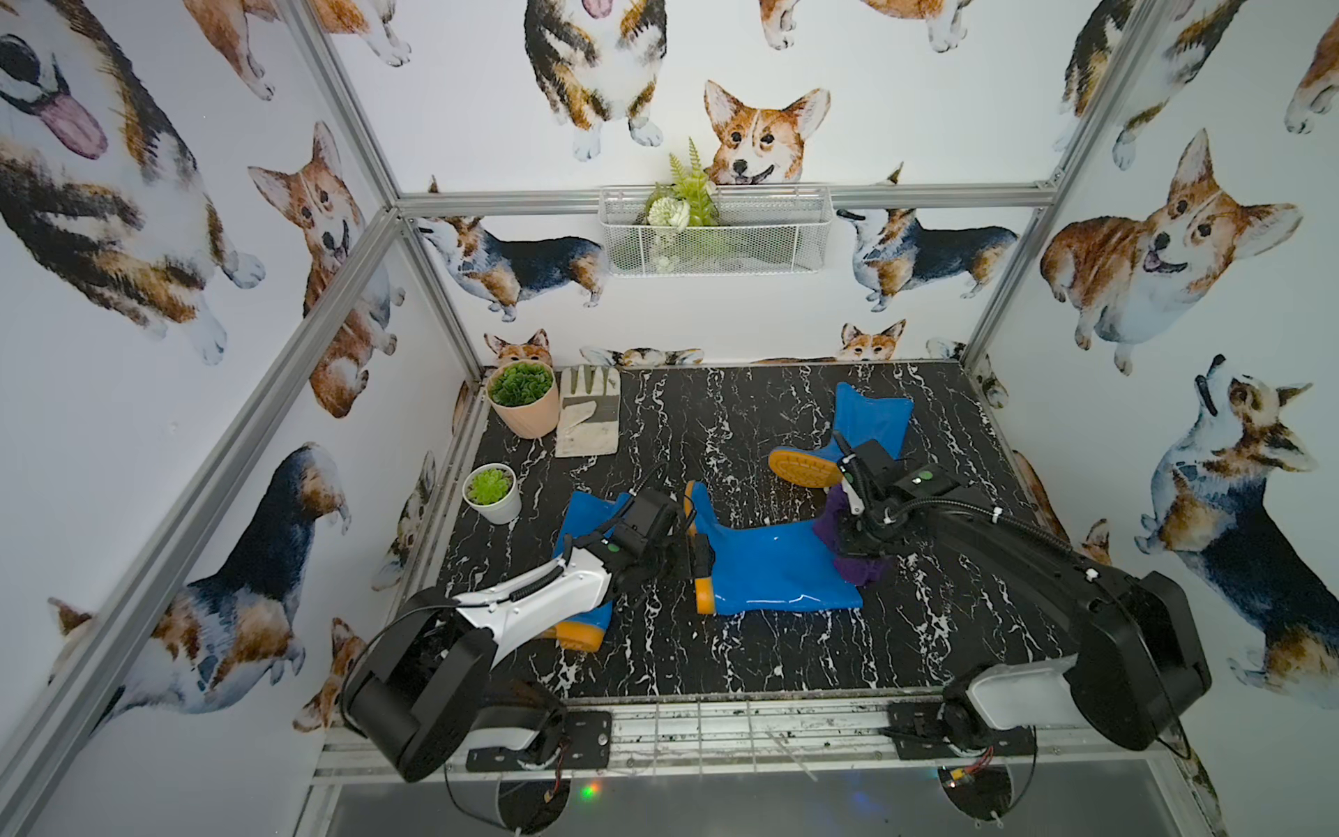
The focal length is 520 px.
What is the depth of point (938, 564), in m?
0.929
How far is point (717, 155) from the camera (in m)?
0.910
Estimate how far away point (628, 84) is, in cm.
81.9
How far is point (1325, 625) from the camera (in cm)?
57.0
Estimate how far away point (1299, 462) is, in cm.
59.5
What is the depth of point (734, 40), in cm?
78.5
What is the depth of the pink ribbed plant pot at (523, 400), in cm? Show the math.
Real size ≈ 16.8 cm
Edges: (523, 359), (523, 440)
Size in the image = 440 - 359 = 81 px
Distance = focal length × real size / size in the image = 520 × 16.8 / 81 = 107.9 cm
